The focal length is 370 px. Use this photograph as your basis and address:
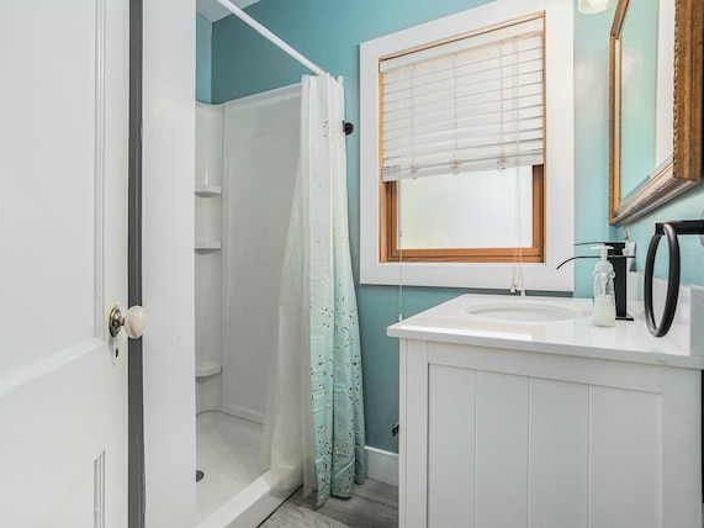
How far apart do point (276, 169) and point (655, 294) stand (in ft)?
5.42

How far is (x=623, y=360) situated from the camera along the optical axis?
65 centimetres

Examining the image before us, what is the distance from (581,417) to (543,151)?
1.02 m

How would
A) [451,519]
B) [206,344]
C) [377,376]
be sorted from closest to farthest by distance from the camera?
[451,519] → [377,376] → [206,344]

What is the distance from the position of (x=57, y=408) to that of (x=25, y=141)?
0.30 m

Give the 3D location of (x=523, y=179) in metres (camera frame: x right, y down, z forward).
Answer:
(0.68, -0.34, 1.48)

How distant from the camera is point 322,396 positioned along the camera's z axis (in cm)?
145

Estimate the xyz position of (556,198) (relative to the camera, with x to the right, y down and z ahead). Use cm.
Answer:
(74, -24, 135)

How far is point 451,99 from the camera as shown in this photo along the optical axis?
1.52 metres

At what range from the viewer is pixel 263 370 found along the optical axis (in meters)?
1.98

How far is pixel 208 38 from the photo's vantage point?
219 cm

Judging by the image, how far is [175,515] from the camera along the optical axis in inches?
34.8

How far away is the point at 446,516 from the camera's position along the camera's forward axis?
2.63 feet

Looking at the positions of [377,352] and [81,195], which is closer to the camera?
[81,195]

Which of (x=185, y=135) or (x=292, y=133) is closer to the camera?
(x=185, y=135)

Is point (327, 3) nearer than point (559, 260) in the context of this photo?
No

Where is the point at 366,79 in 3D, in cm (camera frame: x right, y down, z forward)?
(6, -82, 165)

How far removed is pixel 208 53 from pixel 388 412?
223cm

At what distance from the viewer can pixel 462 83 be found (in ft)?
4.93

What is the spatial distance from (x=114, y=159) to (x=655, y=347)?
37.9 inches

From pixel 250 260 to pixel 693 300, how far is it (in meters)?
1.82

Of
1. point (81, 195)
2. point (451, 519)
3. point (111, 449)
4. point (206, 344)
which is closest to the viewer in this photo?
point (81, 195)

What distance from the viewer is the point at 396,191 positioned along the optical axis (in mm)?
1698
